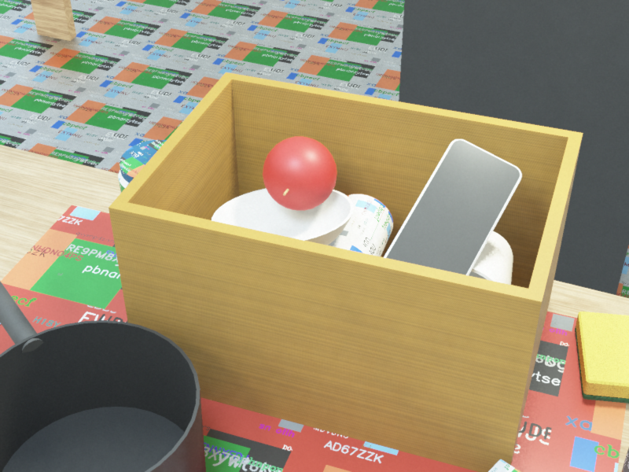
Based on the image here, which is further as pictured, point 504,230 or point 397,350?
point 504,230

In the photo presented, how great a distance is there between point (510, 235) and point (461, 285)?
28.1cm

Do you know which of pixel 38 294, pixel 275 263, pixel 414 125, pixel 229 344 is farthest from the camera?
pixel 38 294

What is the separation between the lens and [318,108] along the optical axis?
1013mm

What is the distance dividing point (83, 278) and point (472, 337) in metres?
0.509

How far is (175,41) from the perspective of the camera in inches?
142.89

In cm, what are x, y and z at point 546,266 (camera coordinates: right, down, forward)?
(18.9, 2.5, 78.3)

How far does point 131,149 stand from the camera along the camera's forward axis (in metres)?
1.094

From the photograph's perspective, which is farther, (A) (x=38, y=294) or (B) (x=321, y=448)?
(A) (x=38, y=294)

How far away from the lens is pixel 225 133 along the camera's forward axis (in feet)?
3.419

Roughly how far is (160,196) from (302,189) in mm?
140

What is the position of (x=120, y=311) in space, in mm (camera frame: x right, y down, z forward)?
(-215, 83, 1066)

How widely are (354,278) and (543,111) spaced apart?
1383mm

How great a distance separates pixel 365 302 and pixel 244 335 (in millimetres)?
137

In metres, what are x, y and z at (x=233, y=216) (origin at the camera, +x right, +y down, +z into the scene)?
(-0.083, -0.020, 0.995)

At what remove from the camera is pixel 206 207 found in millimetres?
1033

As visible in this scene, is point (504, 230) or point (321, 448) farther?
point (504, 230)

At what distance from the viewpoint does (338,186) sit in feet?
3.497

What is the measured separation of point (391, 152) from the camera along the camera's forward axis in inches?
39.97

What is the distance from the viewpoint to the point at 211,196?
1.042 m

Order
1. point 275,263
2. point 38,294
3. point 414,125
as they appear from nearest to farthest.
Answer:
point 275,263, point 414,125, point 38,294

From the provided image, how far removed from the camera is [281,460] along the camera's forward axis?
0.903 m

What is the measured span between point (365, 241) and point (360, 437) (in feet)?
0.638
